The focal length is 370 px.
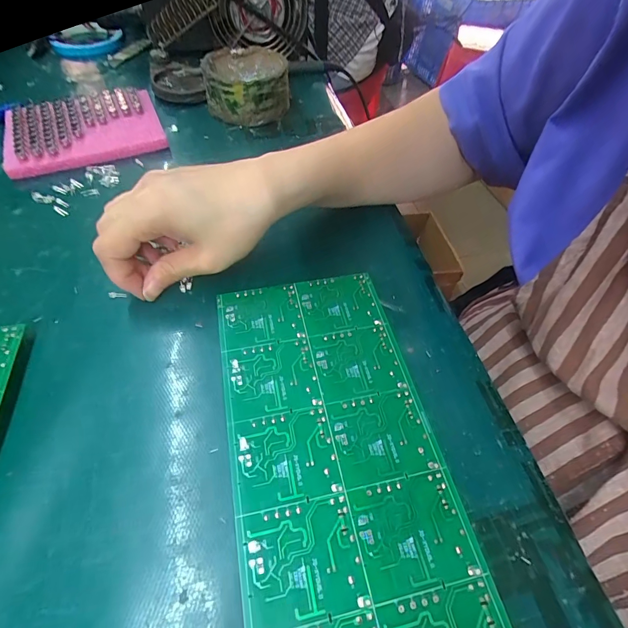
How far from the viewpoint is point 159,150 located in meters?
0.358

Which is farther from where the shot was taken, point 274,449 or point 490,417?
point 490,417

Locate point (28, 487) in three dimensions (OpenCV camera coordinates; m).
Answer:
(-0.144, 0.087, 0.184)

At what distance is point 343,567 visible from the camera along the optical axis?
163 mm

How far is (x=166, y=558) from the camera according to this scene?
170 mm

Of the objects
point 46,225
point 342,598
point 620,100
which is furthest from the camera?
point 46,225

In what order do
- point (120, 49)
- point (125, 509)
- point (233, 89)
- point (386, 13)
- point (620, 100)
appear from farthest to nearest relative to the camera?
point (386, 13) > point (120, 49) > point (233, 89) > point (620, 100) > point (125, 509)

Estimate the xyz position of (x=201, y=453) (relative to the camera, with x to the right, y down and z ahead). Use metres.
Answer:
(-0.061, 0.076, 0.199)

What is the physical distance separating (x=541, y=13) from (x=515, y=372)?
23.9 centimetres

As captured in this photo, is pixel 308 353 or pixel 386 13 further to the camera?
pixel 386 13

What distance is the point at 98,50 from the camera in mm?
453

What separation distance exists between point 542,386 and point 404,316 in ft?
0.352

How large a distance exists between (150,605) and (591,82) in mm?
348

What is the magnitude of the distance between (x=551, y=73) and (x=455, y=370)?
0.197 m

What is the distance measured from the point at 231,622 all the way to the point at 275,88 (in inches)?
16.77

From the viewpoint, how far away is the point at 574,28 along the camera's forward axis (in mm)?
211

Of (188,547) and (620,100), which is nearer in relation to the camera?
(188,547)

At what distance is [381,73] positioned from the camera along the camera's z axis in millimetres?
1013

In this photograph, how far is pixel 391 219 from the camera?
12.78 inches

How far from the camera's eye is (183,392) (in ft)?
0.723

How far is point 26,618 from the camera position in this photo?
15.5 cm

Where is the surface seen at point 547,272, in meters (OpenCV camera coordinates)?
(0.141, -0.025, 0.223)

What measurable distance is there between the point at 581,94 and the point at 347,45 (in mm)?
817
